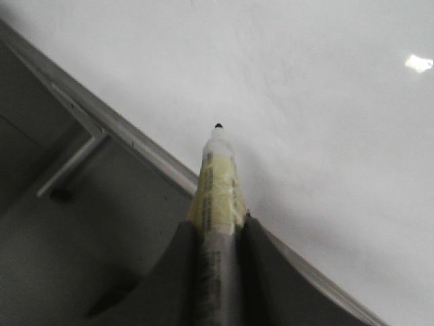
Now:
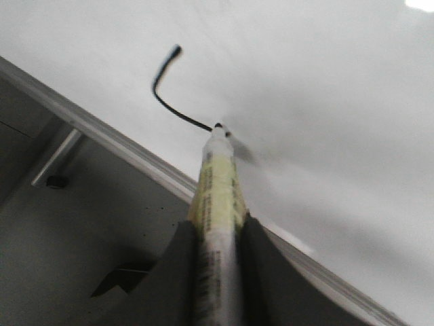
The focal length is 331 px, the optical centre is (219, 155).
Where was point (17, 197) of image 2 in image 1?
[19, 207]
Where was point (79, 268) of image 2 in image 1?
[72, 285]
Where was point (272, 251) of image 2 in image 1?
on the gripper
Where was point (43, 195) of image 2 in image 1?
[45, 207]
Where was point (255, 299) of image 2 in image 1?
on the gripper
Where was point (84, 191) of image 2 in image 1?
[86, 207]
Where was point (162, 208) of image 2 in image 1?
[161, 232]
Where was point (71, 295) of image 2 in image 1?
[60, 312]
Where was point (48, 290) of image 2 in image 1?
[38, 304]
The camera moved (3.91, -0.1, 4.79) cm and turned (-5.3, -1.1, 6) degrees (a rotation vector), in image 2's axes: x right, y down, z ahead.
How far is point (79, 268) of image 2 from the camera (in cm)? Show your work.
In image 1: (72, 285)
Lens distortion: small
With the camera's turn undone = (72, 285) rotated by (5.3, 1.1, -6) degrees = (96, 264)
Disparity in x = 96 − 79 = 17 px
Pixels from centre = 96 − 219 = -123 px
Depth = (focal length × move right − pixels from centre × move ahead) ÷ disparity = (331 × 3.91 − (-123) × 4.79) ÷ 17 = (1294.21 − (-589.17)) ÷ 17 = 1883.38 ÷ 17 = 110.8 cm
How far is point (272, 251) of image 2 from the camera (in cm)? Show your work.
In image 1: it moves with the camera, so can't triangulate
Estimated depth ≈ 9.1 cm
